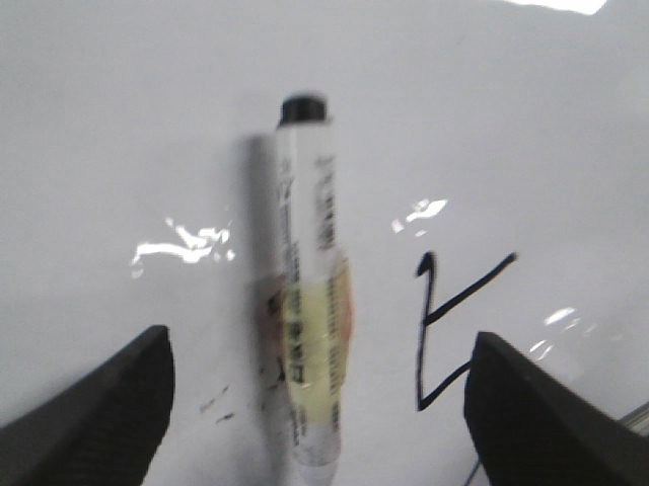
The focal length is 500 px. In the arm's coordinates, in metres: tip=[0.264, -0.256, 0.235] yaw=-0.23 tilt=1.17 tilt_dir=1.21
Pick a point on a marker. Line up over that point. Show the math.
Marker: pixel (306, 305)
Going straight down, the gripper lands at: (251, 473)
Error right in the image ≈ -0.002 m
Error up in the image ≈ 0.023 m
Image right, in the arm's axes = (cos(yaw), sin(yaw)) = (cos(-0.23), sin(-0.23)) = (0.974, -0.228)
Image up, in the arm's axes = (-sin(yaw), cos(yaw)) = (0.228, 0.974)
Move = error right · image right + error up · image up = -0.002 · (0.974, -0.228) + 0.023 · (0.228, 0.974) = (0.003, 0.023) m
New position = tip + move = (0.264, -0.256) + (0.003, 0.023) = (0.267, -0.233) m
Distance to move = √(0.003² + 0.023²) = 0.023 m
Lined up before the move (within 0.02 m)? 0.023 ≥ 0.02, so no
